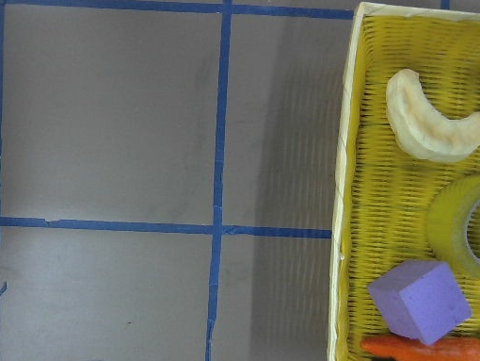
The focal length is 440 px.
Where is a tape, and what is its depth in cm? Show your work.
Pixel: (456, 202)
Edge pixels: (463, 178), (463, 270)
Size in pixels = 270 − 178 = 92 px
Real size ≈ 9.6 cm
Depth = focal length × real size ÷ size in pixels = 440 × 9.6 ÷ 92 = 45.9 cm
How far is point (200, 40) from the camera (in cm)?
46.6
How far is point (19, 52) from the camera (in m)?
0.47
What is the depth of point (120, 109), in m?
0.47
